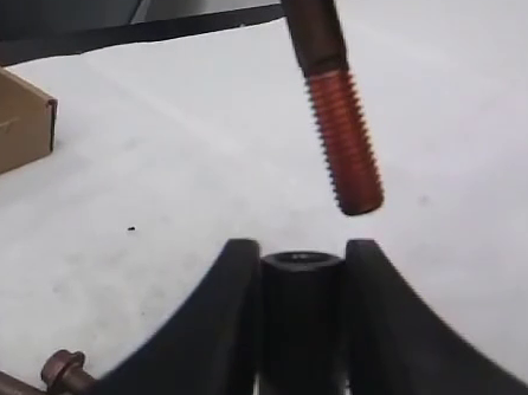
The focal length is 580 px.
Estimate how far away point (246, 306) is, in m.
0.10
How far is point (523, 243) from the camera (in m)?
0.42
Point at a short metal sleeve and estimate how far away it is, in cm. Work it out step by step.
Position in the image: (301, 336)
Opposite edges: (262, 343), (341, 343)
Size in pixels = 341 - 262 = 79 px
Real size ≈ 1.4 cm
Distance from the camera = focal length × real size / size in pixels = 580 × 1.4 / 79 = 10.3 cm
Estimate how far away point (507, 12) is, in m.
0.68
